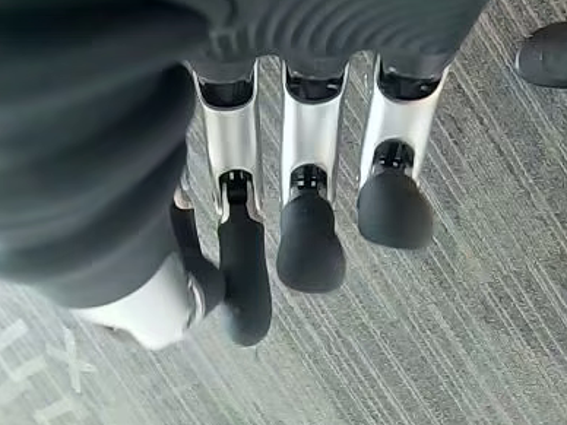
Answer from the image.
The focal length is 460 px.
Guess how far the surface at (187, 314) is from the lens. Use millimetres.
About 119 millimetres.
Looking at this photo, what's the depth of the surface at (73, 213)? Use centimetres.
It's 6.3 centimetres away.
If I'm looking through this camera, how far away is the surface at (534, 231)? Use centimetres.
I'd estimate 64.4 centimetres.
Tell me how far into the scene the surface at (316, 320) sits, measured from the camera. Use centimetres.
The camera is 78.6 centimetres from the surface at (316, 320).
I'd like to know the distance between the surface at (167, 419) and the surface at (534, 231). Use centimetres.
That's roughly 82.8 centimetres.
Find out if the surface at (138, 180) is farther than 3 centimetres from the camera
Yes.
